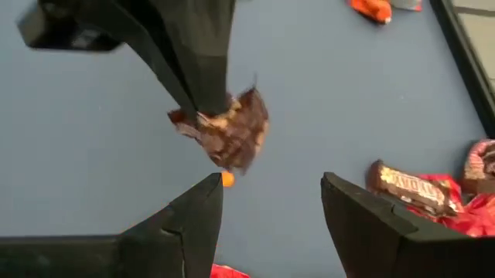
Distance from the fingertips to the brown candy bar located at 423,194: 0.233m.
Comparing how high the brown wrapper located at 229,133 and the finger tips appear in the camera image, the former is higher.
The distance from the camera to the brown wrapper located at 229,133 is 0.111m.
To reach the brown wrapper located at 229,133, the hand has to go left.
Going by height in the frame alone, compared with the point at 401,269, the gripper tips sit higher.
